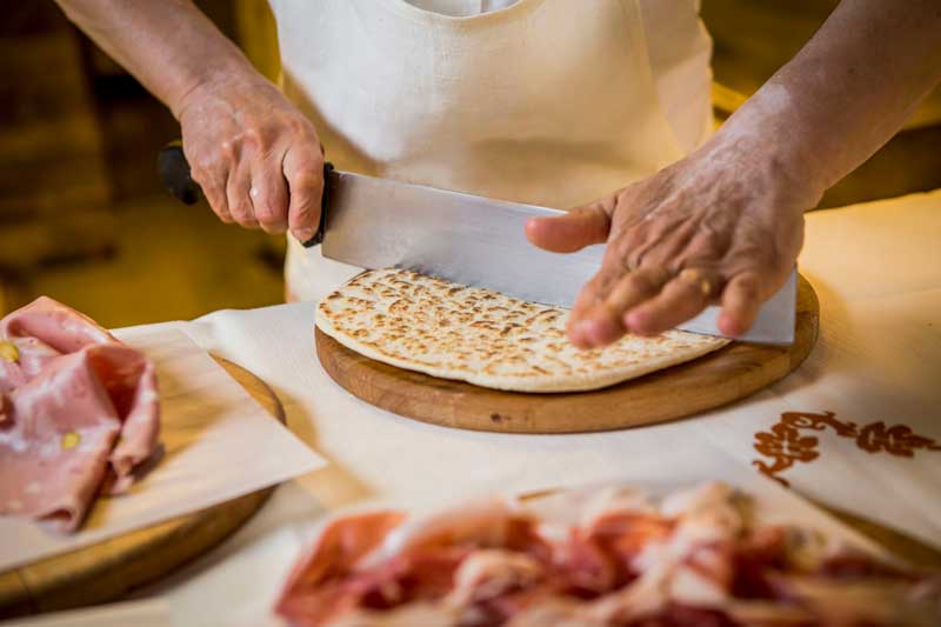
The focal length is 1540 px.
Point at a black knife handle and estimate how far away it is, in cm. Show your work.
Position in the image: (194, 192)
Endpoints: (157, 166), (326, 211)
Span in the image = √((326 − 157)² + (211 − 166)²) = 175 px
True span ≈ 12.3 cm
Distance = focal length × true span ÷ span in the image = 1540 × 12.3 ÷ 175 = 108.2 cm
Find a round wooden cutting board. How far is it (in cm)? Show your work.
Position in the image: (579, 407)
Endpoints: (342, 386), (805, 358)
Span in the image = √((805 − 342)² + (386 − 358)²) = 464 px
True span ≈ 26.3 cm
Distance = focal length × true span ÷ span in the image = 1540 × 26.3 ÷ 464 = 87.3 cm
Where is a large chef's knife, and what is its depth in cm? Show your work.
Position in the image: (466, 241)
Endpoints: (160, 166), (791, 326)
Span in the image = √((791 − 160)² + (326 − 166)²) = 651 px
True span ≈ 41.6 cm
Distance = focal length × true span ÷ span in the image = 1540 × 41.6 ÷ 651 = 98.4 cm
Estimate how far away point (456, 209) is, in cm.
97.8
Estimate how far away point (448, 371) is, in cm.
88.2
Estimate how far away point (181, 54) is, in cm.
107.7
